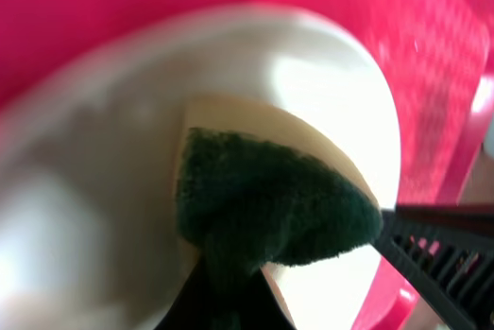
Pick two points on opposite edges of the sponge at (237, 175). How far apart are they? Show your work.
True size ≈ 5.5 cm
Edges: (190, 105), (296, 264)
Apparent size = √((296 − 190)² + (264 − 105)²) = 191 px
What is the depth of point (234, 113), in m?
0.087
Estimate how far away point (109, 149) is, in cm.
7.4
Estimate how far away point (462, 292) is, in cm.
13.2
